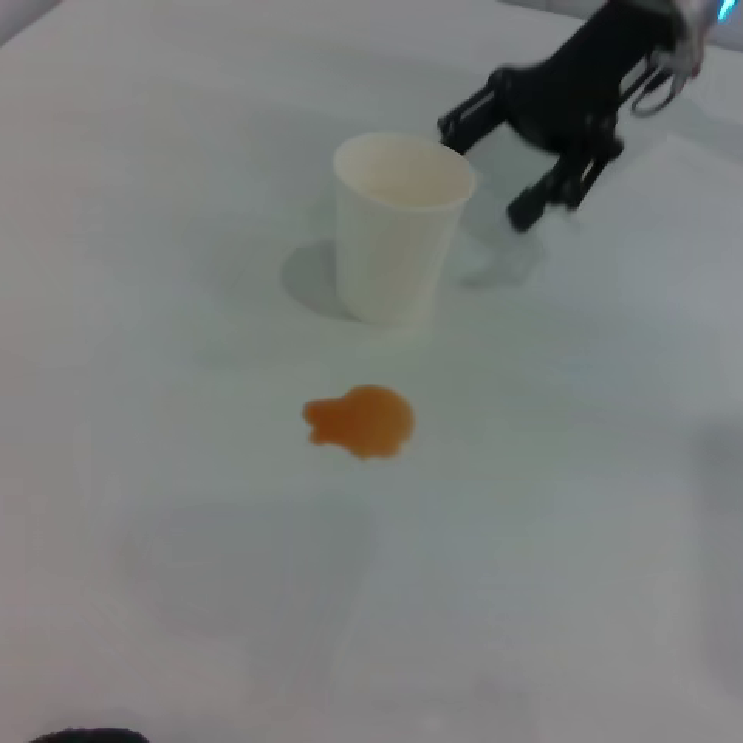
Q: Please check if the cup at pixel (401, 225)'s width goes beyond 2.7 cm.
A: yep
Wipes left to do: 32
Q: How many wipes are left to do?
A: There are 32 wipes left to do.
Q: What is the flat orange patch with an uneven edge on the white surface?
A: An orange spill or stain
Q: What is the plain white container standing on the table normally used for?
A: It is normally used for holding drinks.
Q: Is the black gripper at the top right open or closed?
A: Open
